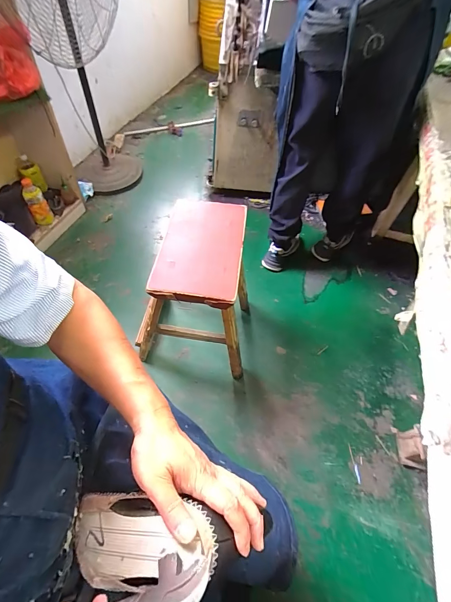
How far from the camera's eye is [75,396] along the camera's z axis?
1.384 feet

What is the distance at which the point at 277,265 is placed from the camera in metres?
1.304

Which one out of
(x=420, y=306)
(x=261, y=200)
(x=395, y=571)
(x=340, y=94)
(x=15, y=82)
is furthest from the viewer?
(x=261, y=200)

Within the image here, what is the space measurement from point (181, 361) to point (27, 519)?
0.792 metres

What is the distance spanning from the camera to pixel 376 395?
104.6cm

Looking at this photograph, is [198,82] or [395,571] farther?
[198,82]

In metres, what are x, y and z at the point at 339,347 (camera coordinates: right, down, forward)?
(0.405, 0.166, 1.125)

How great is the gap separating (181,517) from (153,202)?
1.517 metres

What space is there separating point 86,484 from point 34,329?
217mm

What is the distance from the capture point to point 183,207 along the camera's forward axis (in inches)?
33.11

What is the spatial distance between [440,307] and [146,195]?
4.875 feet

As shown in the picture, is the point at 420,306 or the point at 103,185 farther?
the point at 103,185

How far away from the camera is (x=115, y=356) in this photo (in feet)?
1.172

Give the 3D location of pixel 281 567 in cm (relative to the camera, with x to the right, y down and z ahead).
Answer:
(7.2, 35.9, 42.0)

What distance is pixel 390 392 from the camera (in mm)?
1056

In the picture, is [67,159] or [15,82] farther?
[67,159]

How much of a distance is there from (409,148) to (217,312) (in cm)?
80.8

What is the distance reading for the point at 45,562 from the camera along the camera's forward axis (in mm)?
274

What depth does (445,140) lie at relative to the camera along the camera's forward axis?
688mm

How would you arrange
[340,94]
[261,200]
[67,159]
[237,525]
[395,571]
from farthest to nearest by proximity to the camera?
[261,200] > [67,159] > [395,571] > [340,94] > [237,525]

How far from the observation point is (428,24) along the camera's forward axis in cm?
62.0

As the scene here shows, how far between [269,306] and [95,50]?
1.546 m

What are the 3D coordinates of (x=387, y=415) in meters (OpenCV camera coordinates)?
(0.509, 0.362, 1.015)
